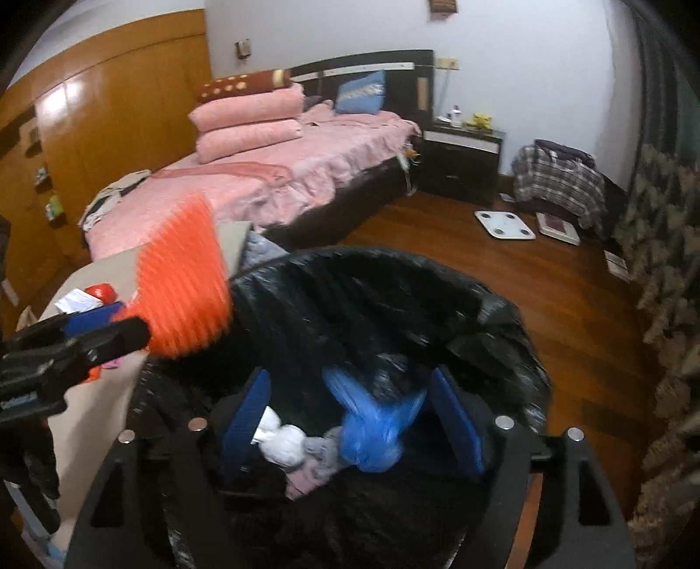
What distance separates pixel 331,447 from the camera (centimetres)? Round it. ~26 cm
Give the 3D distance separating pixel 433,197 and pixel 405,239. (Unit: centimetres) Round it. ~55 cm
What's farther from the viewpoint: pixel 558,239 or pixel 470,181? pixel 470,181
